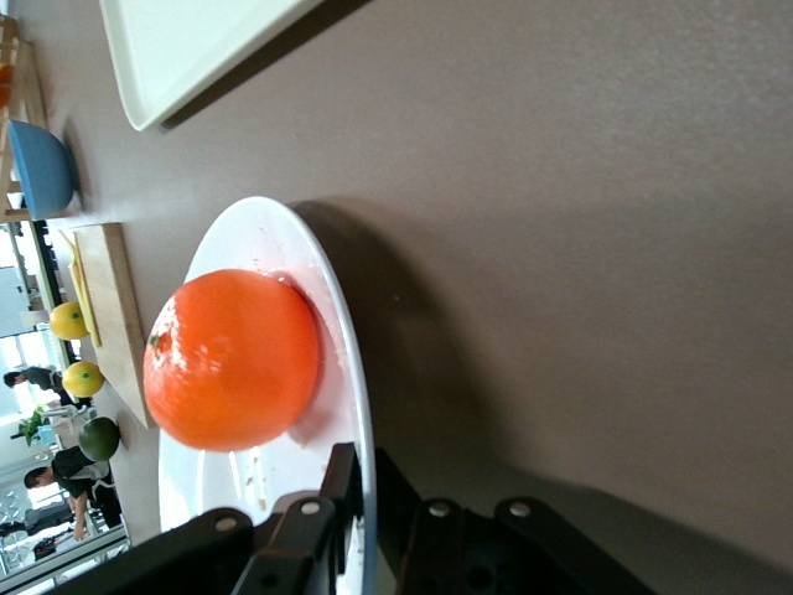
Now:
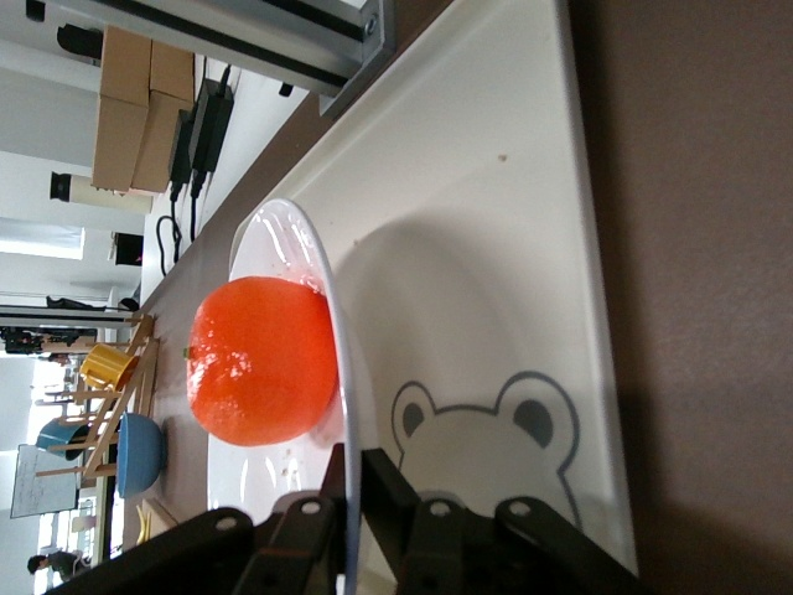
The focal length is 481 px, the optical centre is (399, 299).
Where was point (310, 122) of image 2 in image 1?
out of view
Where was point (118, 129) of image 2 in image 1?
out of view
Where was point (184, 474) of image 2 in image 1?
[93, 161]
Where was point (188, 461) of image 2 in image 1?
[94, 142]
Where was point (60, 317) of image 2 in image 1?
out of view
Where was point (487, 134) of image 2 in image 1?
out of view
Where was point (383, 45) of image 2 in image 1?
out of view
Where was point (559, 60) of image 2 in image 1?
out of view
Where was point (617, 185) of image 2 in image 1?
out of view
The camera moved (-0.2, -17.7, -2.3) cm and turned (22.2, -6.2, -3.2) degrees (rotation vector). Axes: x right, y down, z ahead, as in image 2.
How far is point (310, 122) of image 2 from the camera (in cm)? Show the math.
In image 1: out of view, so can't triangulate
Estimated depth ≈ 35.7 cm
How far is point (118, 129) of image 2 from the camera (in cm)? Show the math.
In image 1: out of view, so can't triangulate
Estimated depth ≈ 79.5 cm
